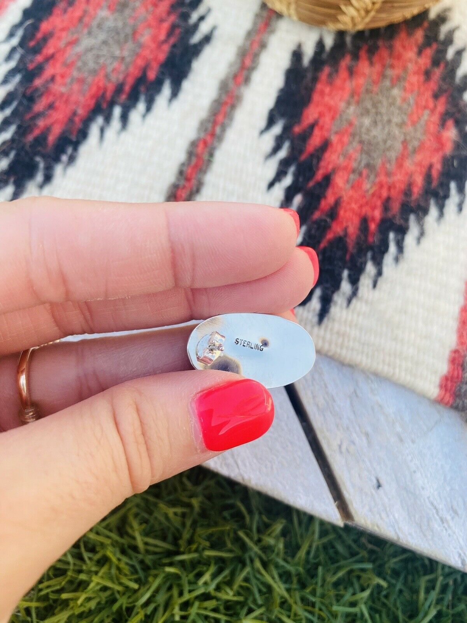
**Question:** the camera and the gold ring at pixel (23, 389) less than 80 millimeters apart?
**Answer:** Nope

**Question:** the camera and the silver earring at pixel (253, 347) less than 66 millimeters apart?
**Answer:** Nope

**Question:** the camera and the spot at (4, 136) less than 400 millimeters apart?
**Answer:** Yep

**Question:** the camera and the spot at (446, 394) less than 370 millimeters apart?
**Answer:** Yep

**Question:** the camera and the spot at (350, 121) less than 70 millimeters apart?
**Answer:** Nope

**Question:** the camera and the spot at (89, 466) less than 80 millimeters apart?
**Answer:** Nope

